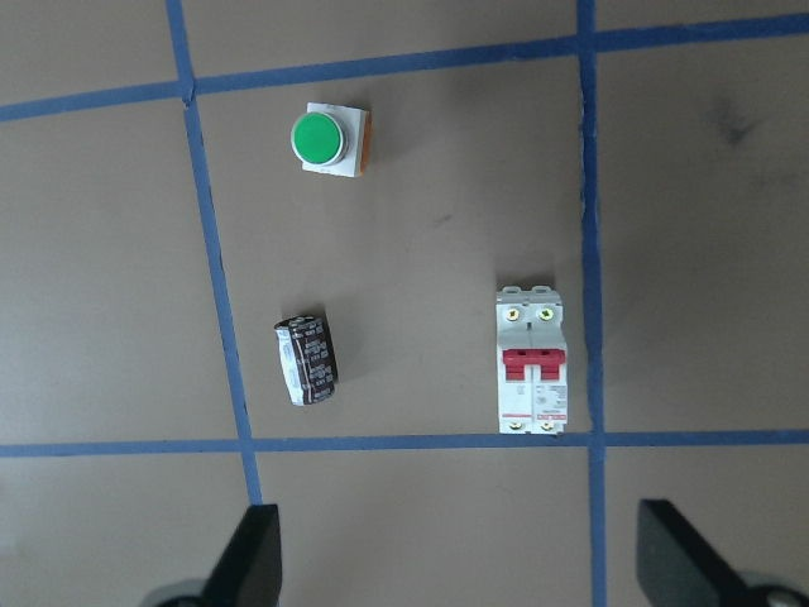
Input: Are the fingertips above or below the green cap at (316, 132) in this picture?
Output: Below.
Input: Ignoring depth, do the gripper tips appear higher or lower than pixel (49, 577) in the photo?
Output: Higher.
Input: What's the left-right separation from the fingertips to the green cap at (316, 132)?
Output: Left 5.8cm.
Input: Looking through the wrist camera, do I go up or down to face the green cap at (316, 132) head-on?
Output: Up.
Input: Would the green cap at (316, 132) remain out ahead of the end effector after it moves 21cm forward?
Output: No.
